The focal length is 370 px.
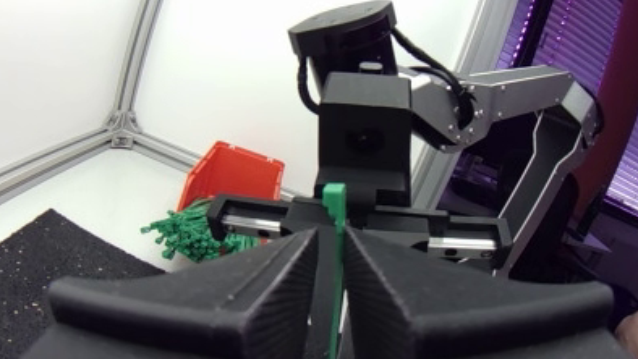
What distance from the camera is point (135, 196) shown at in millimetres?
631

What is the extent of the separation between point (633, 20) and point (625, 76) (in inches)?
15.68

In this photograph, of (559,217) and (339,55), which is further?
(559,217)

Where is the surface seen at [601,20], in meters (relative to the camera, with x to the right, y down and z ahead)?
(2.235, -1.185, 2.052)

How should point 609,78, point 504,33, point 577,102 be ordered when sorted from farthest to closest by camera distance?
point 609,78 > point 504,33 > point 577,102

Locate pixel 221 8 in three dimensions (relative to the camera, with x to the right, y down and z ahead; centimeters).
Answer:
(-21.8, -36.7, 71.8)

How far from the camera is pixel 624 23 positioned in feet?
5.252

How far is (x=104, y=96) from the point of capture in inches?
28.16

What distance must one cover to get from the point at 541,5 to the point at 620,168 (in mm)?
1586

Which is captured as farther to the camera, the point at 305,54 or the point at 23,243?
the point at 23,243

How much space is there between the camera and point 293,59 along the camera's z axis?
74.9 cm

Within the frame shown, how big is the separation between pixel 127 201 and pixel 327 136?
22.10 inches

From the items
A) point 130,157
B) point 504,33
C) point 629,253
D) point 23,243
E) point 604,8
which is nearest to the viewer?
point 23,243

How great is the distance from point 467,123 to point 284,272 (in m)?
0.220

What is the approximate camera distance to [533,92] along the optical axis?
305 mm

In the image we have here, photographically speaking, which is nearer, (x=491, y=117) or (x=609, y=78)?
(x=491, y=117)

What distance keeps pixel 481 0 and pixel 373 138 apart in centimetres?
68.8

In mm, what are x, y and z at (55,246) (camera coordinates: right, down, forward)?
(-362, 104, 408)

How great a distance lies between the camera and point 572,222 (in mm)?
1674

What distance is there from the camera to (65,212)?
19.50 inches

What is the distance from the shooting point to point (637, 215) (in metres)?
2.415

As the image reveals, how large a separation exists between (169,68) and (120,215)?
0.379m

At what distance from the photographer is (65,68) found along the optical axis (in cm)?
54.2
